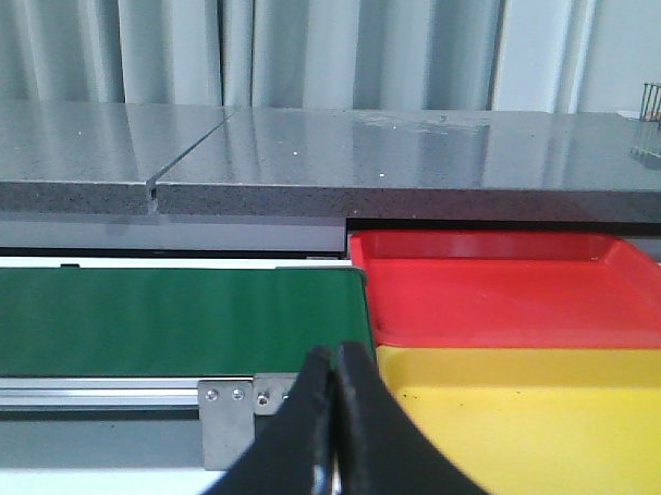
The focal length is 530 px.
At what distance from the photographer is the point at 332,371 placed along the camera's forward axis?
9.9 cm

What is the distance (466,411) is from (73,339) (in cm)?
27.9

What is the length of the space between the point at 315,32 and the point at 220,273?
34.89 inches

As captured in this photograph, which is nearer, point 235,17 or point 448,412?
point 448,412

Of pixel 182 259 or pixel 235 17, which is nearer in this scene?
pixel 182 259

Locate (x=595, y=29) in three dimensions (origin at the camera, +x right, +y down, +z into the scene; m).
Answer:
(0.550, -0.453, 1.116)

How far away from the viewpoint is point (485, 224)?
64.2cm

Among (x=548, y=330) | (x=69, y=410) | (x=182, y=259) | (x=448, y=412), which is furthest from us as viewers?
(x=182, y=259)

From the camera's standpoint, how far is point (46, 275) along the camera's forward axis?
448mm

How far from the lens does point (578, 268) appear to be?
2.055ft

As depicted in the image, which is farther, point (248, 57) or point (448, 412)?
point (248, 57)

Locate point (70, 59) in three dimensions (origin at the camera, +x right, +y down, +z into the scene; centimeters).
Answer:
(-57.8, -41.8, 119.7)

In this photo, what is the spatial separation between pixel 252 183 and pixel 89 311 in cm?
26.3

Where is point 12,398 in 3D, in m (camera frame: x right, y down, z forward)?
(-0.189, 0.090, 0.324)

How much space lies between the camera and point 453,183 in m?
0.626

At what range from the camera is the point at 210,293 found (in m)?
0.422

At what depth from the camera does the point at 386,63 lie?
1.209m

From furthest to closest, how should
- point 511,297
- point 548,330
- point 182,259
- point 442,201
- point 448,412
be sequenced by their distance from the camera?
1. point 182,259
2. point 442,201
3. point 511,297
4. point 548,330
5. point 448,412

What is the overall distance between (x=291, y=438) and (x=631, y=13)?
1304 millimetres

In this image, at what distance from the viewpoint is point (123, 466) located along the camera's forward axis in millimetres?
350

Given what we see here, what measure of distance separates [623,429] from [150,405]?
320mm

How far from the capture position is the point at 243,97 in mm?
1198

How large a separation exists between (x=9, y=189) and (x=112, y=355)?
0.368 metres
